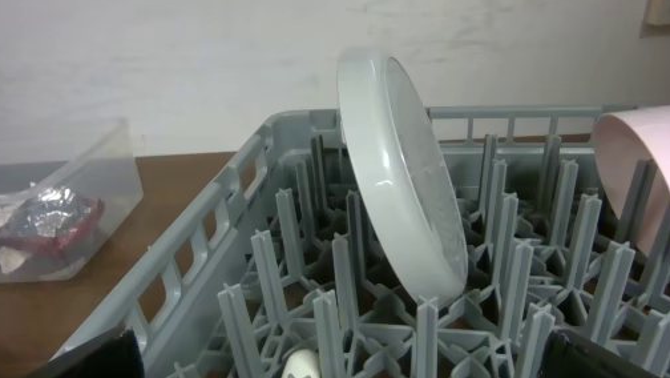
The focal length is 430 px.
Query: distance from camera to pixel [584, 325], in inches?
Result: It's roughly 10.8 inches from the lens.
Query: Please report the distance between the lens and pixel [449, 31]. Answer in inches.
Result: 21.5 inches from the camera.
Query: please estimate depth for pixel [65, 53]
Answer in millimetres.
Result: That's 593 millimetres.
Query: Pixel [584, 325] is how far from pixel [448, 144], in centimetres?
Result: My estimate is 22.9 centimetres.
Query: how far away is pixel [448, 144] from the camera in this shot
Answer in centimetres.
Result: Depth: 45.4 centimetres.
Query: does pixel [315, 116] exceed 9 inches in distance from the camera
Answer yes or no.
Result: yes
